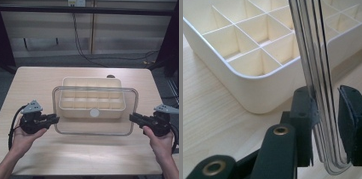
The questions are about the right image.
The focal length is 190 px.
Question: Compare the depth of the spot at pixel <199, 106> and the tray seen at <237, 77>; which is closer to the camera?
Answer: The tray seen at <237, 77>.

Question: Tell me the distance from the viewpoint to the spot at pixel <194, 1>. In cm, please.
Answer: Approximately 29.1 centimetres.

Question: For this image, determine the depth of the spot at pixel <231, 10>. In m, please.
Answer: Approximately 0.329 metres.

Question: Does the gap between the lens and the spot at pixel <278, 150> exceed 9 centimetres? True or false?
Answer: False.

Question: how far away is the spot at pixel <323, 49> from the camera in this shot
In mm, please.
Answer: Approximately 73 millimetres.

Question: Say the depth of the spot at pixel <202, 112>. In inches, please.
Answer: Approximately 9.6 inches.

